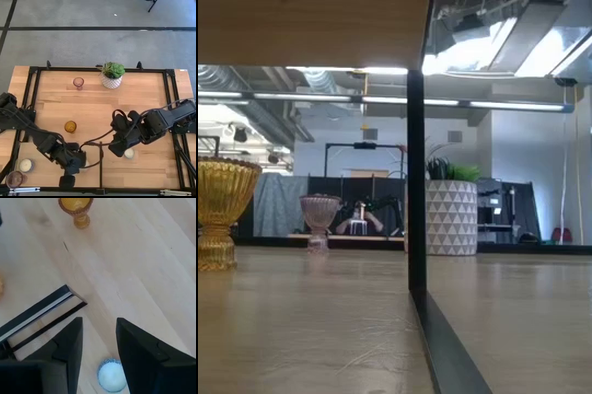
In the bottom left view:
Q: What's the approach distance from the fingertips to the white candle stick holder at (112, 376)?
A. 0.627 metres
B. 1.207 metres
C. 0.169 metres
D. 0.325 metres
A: C
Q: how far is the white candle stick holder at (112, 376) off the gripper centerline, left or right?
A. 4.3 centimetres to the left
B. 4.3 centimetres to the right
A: B
